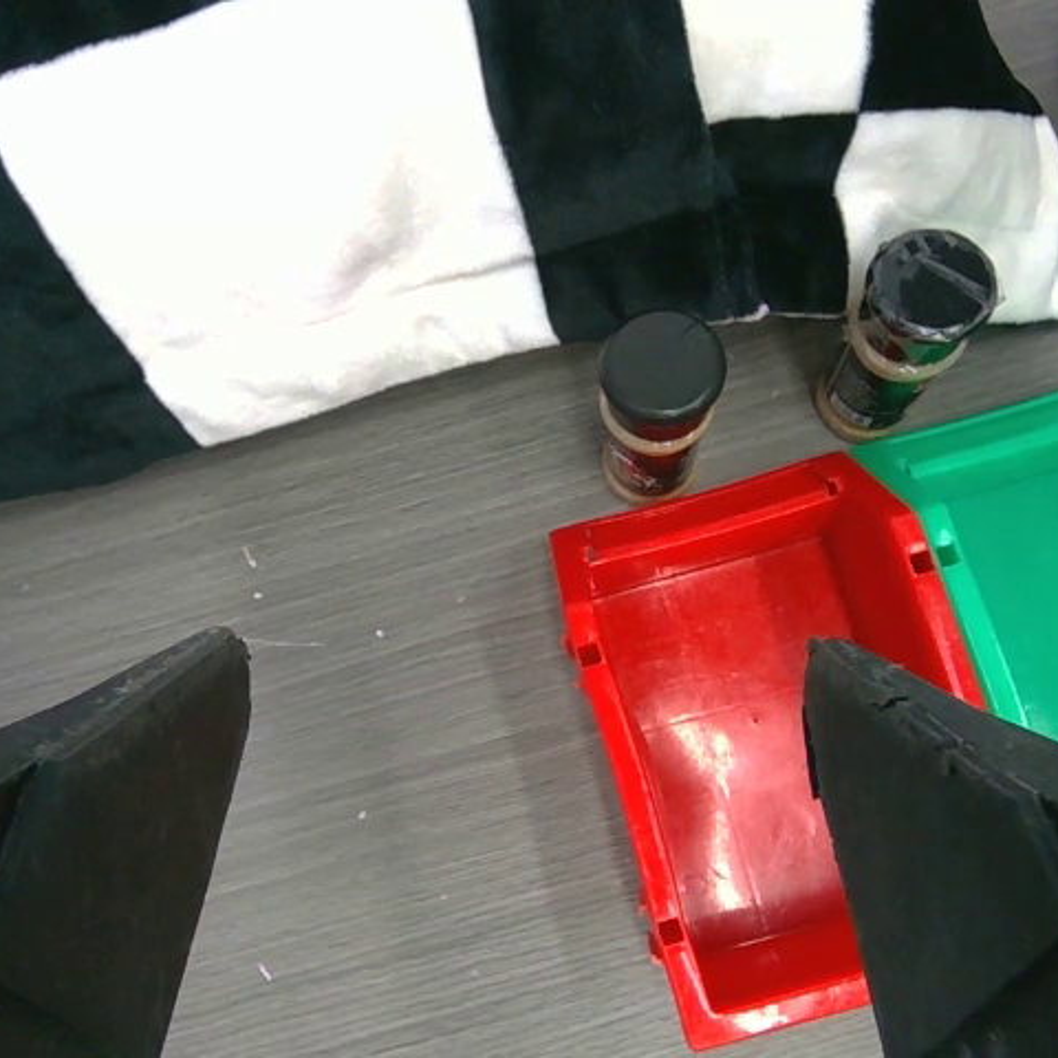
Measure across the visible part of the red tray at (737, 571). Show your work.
Actual span ≈ 17.8 cm
Edges: (724, 488), (866, 1002)
Span in the image = sqrt((866 - 724)^2 + (1002 - 488)^2) = 533 px
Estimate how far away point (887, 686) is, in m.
0.12
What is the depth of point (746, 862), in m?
0.36
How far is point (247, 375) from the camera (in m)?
0.35
